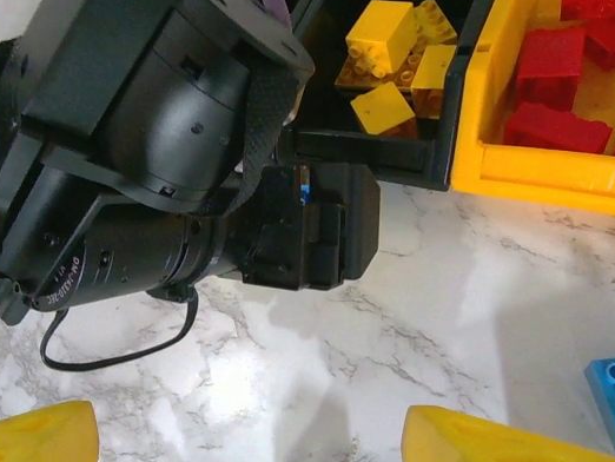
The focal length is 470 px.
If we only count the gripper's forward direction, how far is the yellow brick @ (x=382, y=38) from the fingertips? Roughly 0.270 m.
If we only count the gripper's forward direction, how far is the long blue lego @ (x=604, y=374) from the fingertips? Roughly 0.097 m.
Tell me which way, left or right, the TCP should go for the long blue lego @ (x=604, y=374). Right, that's it.
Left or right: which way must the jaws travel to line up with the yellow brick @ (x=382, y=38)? Right, that's it.
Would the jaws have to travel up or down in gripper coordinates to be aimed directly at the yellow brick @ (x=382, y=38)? Shift up.
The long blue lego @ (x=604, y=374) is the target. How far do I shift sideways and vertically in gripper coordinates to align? Go 0.160 m right and 0.066 m down.
